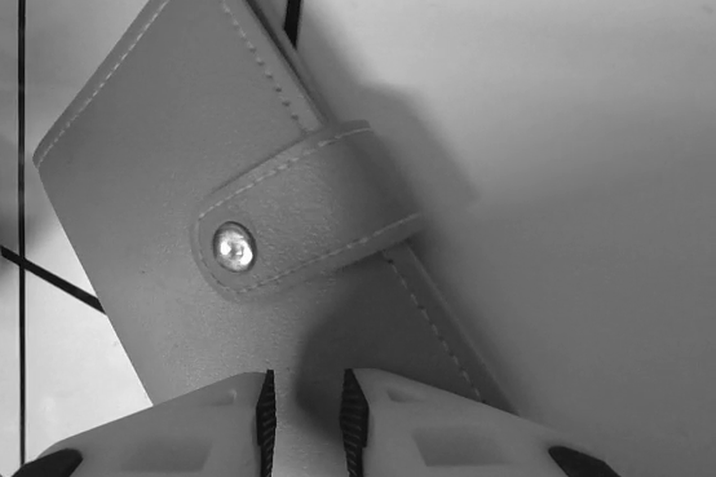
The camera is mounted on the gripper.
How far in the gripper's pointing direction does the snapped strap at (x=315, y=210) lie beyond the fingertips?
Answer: Approx. 0.008 metres
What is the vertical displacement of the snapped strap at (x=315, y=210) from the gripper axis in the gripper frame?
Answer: 0.034 metres up
